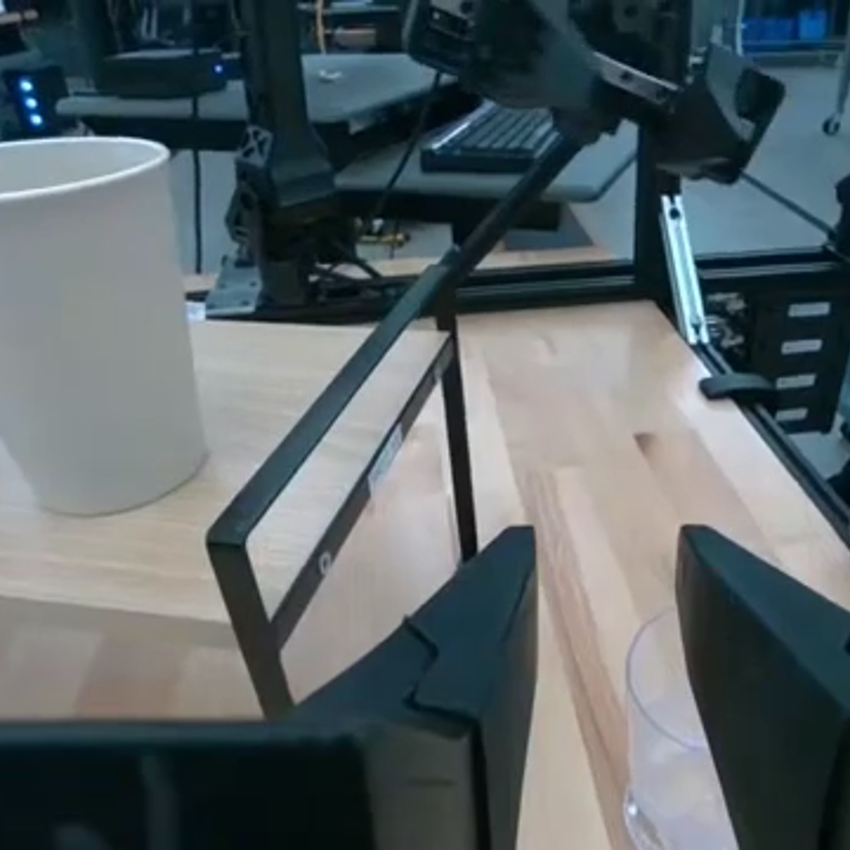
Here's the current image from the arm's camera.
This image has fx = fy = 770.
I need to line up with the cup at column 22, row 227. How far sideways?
14.3cm left
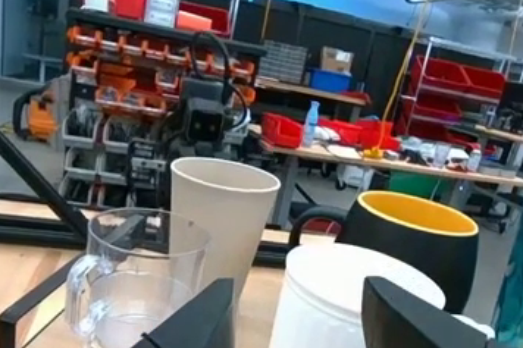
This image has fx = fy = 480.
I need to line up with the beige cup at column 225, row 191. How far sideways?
2.9cm left
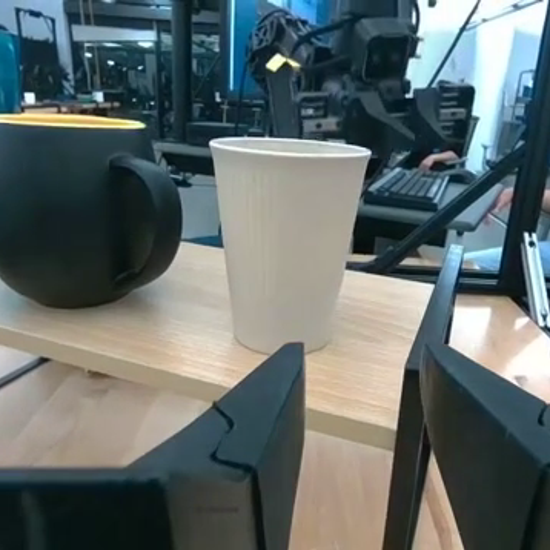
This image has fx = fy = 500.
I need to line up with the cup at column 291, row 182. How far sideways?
2.4cm left
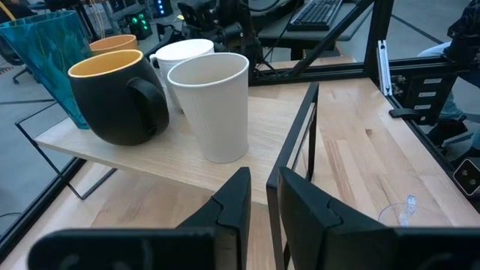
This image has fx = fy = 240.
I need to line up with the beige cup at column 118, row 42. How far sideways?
22.2cm left
